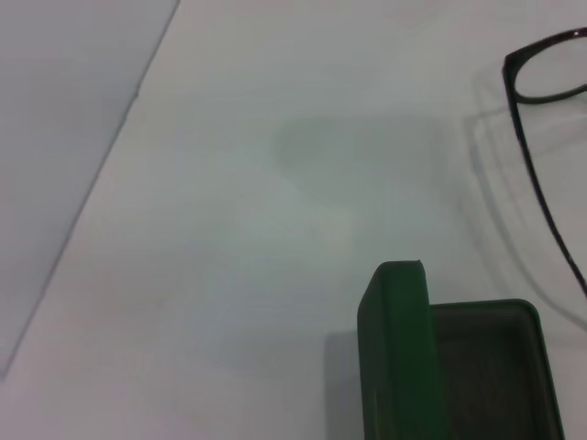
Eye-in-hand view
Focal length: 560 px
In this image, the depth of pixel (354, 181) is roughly 0.334 meters.
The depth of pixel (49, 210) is 0.344 meters.
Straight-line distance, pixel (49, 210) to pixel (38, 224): 0.012 meters.
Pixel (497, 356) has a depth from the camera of 0.271 meters.
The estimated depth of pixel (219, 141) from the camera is 0.368 meters.
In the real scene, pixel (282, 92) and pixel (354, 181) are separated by 0.086 meters, point to point.
